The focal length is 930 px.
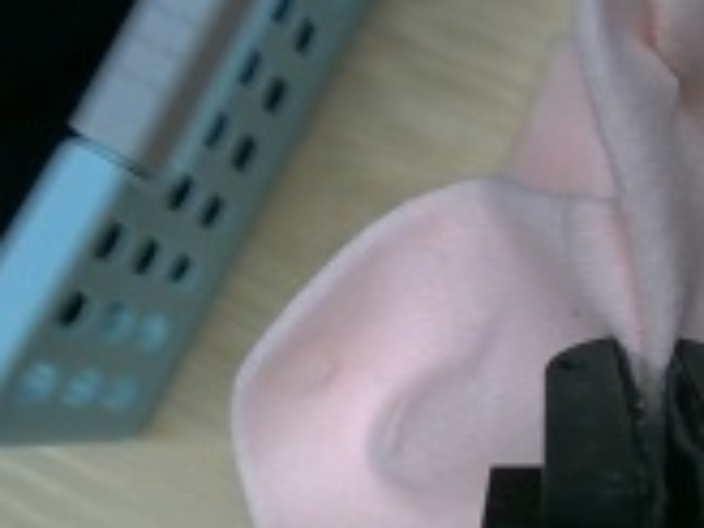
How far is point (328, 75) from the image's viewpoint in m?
0.243

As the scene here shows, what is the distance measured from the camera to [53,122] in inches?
9.48

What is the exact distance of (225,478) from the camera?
0.765 feet

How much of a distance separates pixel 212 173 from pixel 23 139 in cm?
5.2

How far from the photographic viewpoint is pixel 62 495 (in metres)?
0.244

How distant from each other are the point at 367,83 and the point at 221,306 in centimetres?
6.7

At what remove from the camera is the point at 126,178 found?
6.44 inches

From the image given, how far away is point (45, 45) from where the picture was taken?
245 millimetres

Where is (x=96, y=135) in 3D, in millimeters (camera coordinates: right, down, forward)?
(-39, -20, 163)

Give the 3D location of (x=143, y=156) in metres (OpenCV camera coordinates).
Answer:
(-0.032, -0.017, 0.163)

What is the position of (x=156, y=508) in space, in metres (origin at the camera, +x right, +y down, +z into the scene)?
(-0.046, 0.060, 0.237)

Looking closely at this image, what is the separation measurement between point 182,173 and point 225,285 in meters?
0.046

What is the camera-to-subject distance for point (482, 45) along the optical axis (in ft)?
0.784

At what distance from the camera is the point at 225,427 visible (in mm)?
236

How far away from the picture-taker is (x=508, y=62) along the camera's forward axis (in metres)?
0.236
